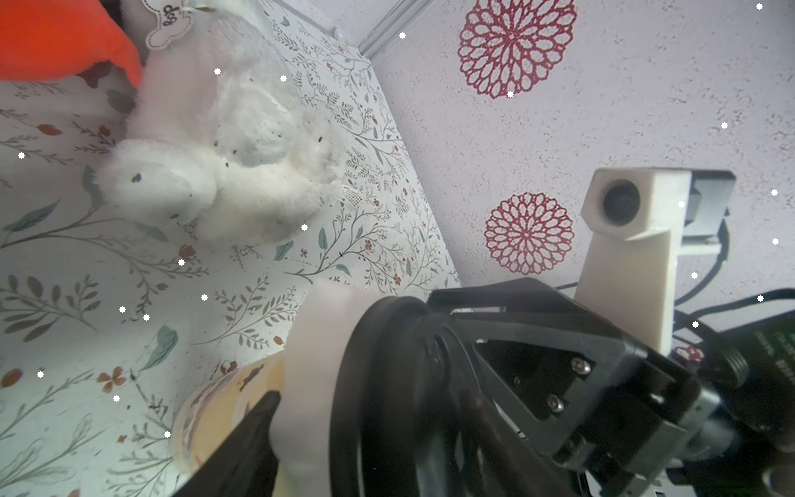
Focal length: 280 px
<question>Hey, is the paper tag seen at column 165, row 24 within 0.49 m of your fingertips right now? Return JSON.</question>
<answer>{"answer": true}</answer>
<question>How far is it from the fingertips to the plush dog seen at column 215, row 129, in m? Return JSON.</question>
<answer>{"answer_m": 0.150}</answer>
